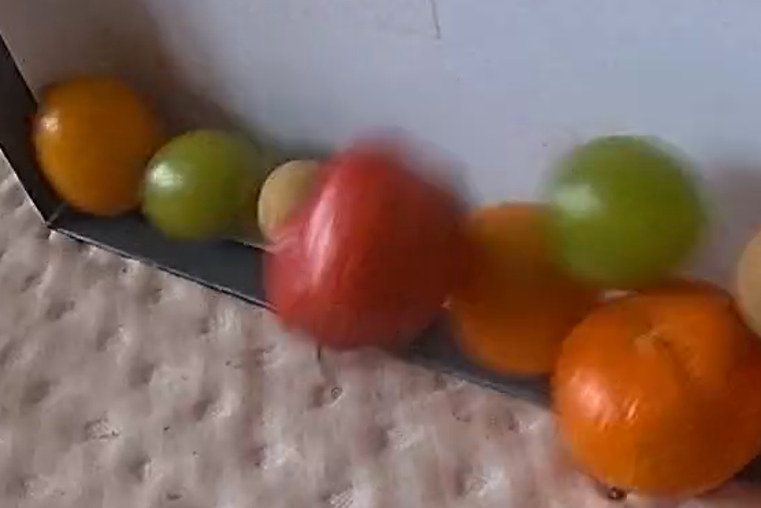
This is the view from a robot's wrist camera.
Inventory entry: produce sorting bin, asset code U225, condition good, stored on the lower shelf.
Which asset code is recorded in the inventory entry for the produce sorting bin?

The recorded asset code is U225.

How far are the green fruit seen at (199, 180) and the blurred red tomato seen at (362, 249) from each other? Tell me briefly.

roughly 60 mm

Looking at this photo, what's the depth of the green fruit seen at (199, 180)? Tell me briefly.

Somewhere near 223 mm.

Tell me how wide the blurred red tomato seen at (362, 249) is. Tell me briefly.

I'd say 33 mm.

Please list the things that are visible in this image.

Visible are a red fruit-like object, several orange and green round objects, pale round objects, a pale panel with a dark edge, and a dimpled surface.

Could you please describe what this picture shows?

The picture shows a blurred row of red, orange, green and pale round objects resembling fruit, set against a pale panel beside a dimpled, light-coloured surface.

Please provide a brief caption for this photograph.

Colourful round fruit-like objects, partly blurred

